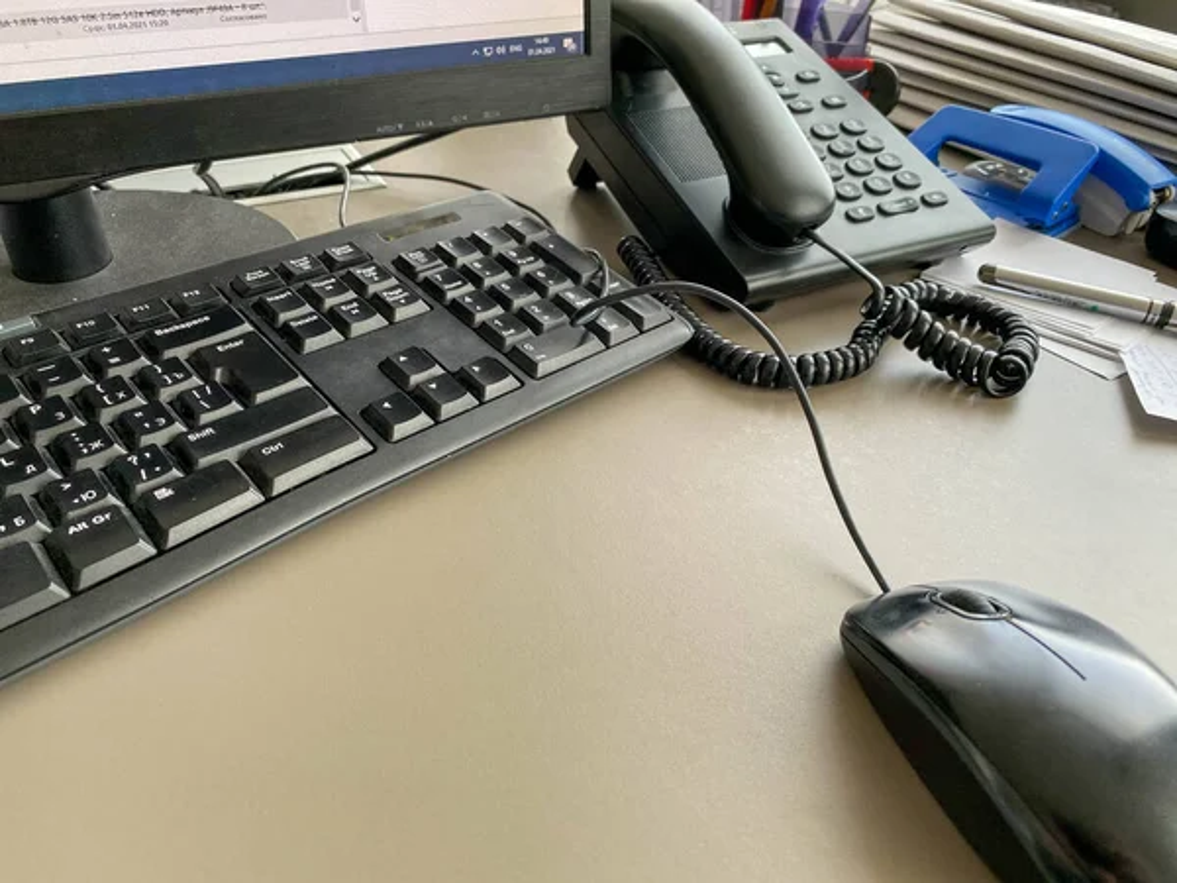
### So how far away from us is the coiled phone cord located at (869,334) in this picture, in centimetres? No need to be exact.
51

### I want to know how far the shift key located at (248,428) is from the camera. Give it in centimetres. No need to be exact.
41

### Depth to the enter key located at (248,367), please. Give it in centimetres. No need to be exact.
43

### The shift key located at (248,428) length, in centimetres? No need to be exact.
4

